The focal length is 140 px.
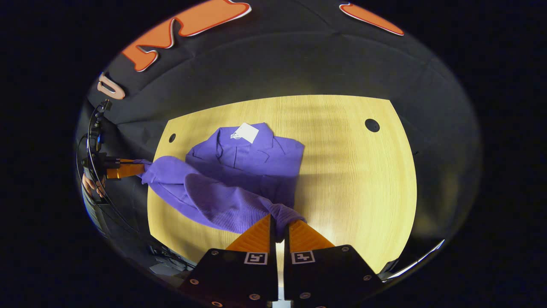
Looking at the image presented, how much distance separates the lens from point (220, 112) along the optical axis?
0.520 metres

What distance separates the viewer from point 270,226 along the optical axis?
0.108 meters

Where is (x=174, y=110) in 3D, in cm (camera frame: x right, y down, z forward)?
(-46.4, -25.3, 48.3)

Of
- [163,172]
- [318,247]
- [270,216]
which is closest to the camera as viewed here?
[318,247]

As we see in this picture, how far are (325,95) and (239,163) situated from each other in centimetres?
41.5

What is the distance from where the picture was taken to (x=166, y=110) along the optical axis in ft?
1.508

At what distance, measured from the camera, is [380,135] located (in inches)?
13.65

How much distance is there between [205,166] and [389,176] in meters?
0.586

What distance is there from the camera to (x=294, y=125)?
423 mm

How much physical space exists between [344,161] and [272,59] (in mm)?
360

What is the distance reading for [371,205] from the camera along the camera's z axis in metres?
0.284

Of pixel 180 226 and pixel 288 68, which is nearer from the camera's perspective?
pixel 288 68

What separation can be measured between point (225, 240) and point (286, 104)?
55.0 cm

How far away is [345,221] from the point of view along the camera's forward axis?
0.938ft

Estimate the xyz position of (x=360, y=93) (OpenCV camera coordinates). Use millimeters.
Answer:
(312, -263, 372)

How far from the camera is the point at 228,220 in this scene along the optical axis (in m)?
0.144

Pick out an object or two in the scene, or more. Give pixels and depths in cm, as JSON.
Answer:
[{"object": "table", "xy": [354, 179], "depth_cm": 32.3}]

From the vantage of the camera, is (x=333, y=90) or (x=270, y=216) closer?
(x=270, y=216)
